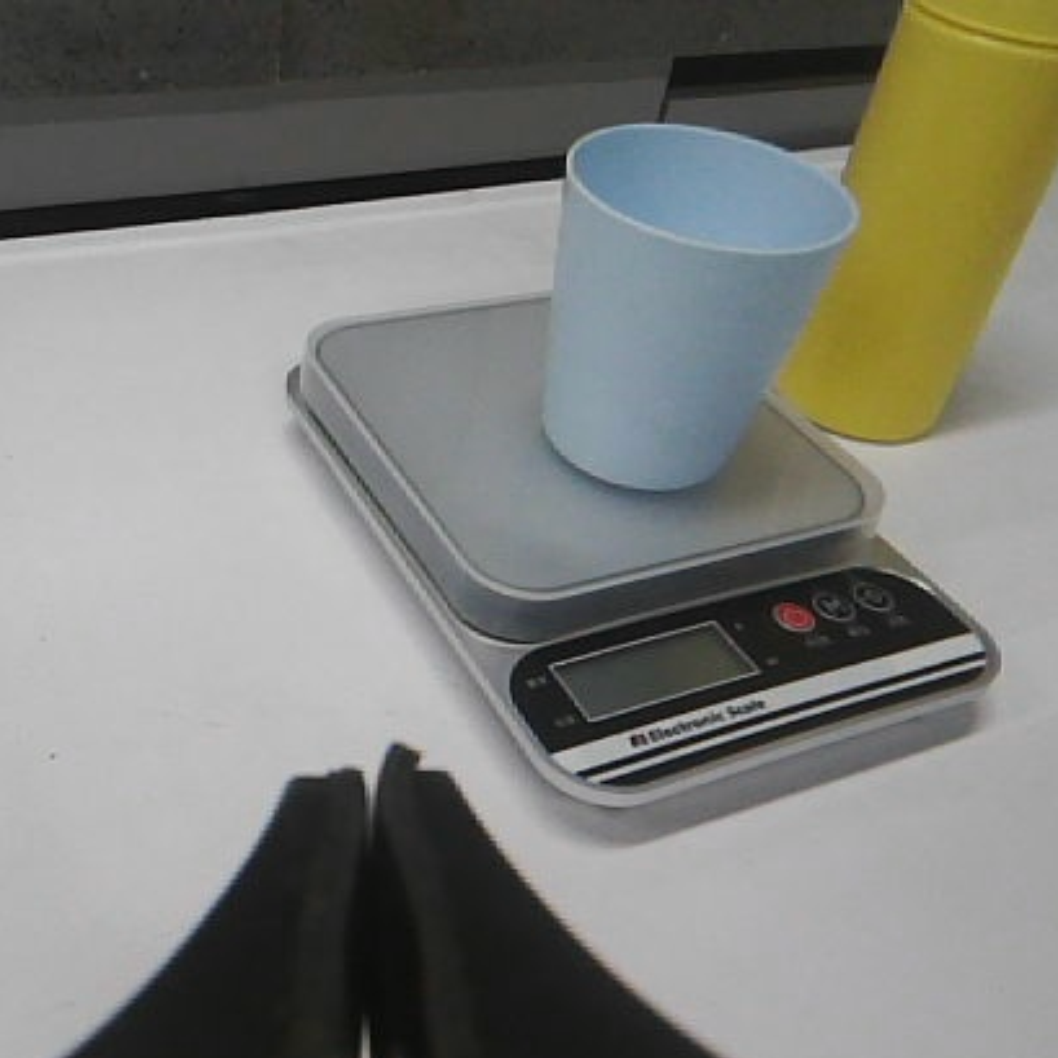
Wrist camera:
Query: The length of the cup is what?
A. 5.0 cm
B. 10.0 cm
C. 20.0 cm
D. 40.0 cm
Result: B.
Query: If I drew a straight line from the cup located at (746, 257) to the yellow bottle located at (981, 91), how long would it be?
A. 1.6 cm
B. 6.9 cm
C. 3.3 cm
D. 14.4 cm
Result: D.
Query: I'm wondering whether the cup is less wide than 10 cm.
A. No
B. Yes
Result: B.
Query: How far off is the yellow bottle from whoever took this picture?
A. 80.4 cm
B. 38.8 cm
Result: B.
